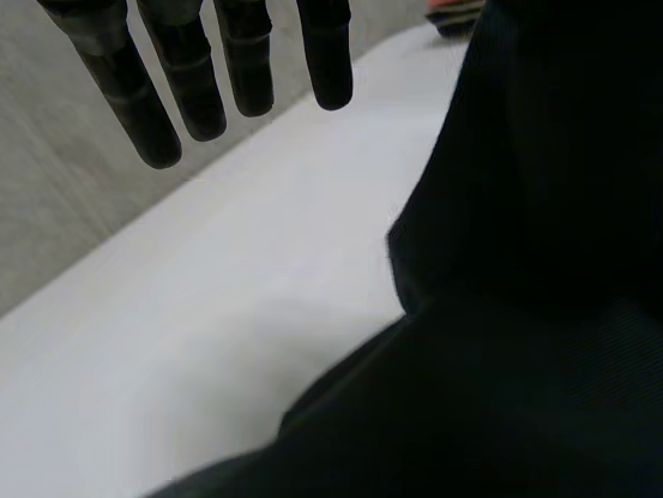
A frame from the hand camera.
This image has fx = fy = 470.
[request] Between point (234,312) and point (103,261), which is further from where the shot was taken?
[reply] Point (103,261).
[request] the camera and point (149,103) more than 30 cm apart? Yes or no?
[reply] No.
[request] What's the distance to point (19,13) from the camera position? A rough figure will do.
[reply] 50 cm.
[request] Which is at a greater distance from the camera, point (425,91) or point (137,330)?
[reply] Point (425,91).
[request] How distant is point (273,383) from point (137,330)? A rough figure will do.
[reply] 16 cm.
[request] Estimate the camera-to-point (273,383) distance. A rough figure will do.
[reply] 24 cm.
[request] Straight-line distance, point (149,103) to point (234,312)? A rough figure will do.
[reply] 20 cm.
